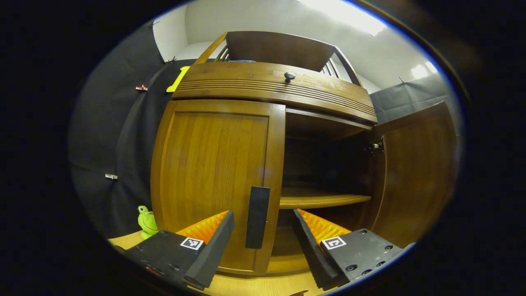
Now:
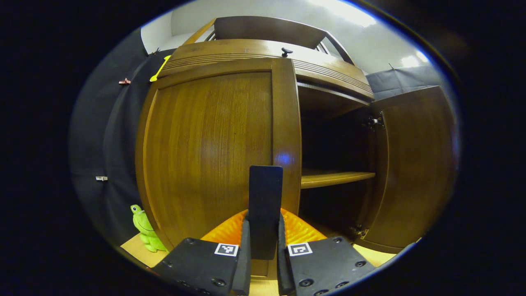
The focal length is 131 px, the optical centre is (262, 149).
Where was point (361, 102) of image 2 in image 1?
[362, 127]
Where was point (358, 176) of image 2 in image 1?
[352, 200]
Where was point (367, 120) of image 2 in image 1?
[368, 144]
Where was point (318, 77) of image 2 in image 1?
[318, 104]
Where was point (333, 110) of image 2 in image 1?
[336, 134]
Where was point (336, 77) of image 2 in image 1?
[338, 102]
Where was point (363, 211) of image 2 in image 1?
hidden
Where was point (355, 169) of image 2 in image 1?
[353, 192]
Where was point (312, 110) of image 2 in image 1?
[315, 133]
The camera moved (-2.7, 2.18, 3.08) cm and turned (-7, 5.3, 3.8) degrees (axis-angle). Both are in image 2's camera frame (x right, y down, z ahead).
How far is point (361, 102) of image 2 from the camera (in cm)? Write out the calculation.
Same point in image 1: (362, 127)
Lens distortion: too large to triangulate
Estimated depth ~ 25.8 cm
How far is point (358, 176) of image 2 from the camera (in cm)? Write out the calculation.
Same point in image 1: (352, 200)
Lens distortion: too large to triangulate
Estimated depth ~ 23.9 cm
